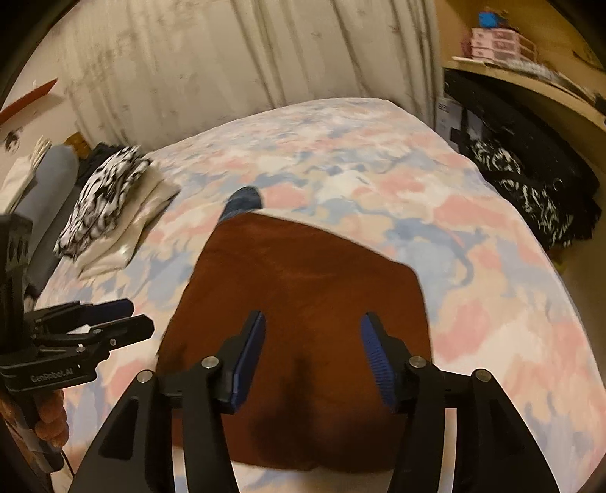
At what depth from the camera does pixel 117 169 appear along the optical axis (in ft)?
1.420

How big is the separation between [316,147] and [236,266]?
52.5 cm

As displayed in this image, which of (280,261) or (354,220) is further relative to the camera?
(354,220)

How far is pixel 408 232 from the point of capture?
383mm

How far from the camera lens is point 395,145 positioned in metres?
0.611

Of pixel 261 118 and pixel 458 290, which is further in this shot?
pixel 261 118

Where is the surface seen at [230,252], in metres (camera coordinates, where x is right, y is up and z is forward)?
(-0.100, 0.004, 0.306)

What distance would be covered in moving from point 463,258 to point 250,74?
152.4 cm

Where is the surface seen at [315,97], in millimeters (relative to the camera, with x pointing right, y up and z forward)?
(70, 1002, 1245)

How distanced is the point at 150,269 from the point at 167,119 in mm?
1502

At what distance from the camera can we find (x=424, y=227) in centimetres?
38.5

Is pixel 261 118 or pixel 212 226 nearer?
pixel 212 226

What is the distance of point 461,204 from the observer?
0.401 meters

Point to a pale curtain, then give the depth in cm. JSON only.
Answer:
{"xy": [227, 68], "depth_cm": 108.2}

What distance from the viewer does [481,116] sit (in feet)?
2.115

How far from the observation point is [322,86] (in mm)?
1190

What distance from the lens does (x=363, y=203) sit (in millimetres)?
456

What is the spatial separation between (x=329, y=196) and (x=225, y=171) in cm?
36.8
